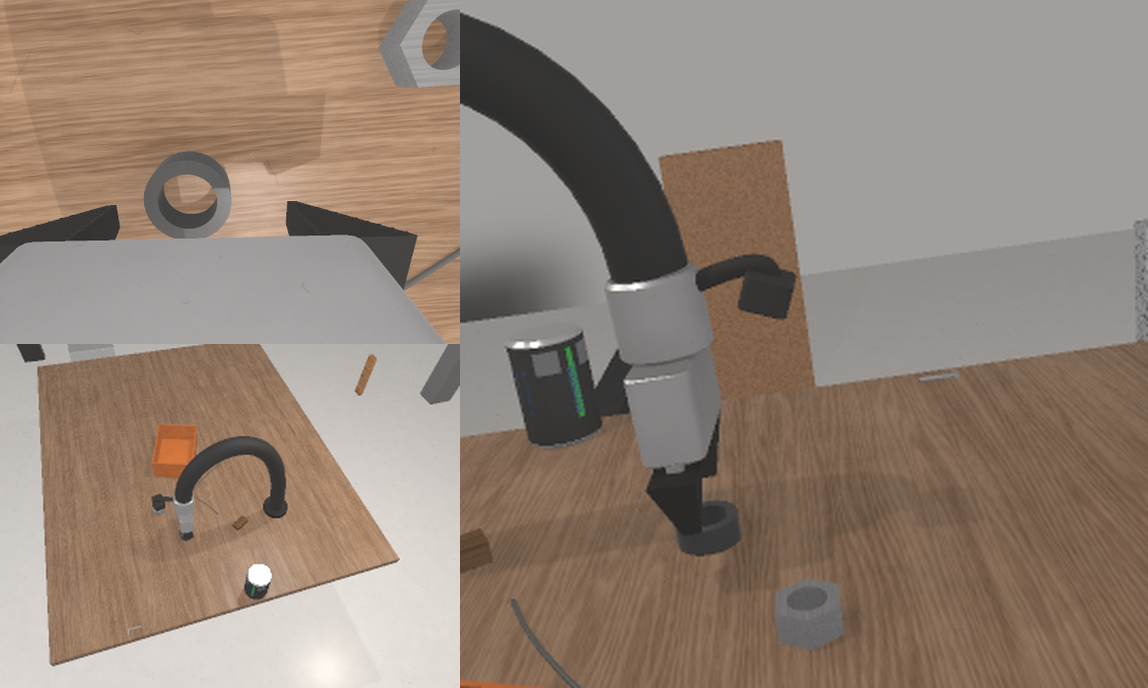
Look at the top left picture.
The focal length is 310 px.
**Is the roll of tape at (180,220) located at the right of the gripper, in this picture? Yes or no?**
no

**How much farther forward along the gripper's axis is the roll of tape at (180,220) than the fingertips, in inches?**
Approximately 0.9 in.

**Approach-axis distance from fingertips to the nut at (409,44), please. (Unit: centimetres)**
1.6 cm more.

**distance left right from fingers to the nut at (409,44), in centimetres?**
9.4 cm right or so.

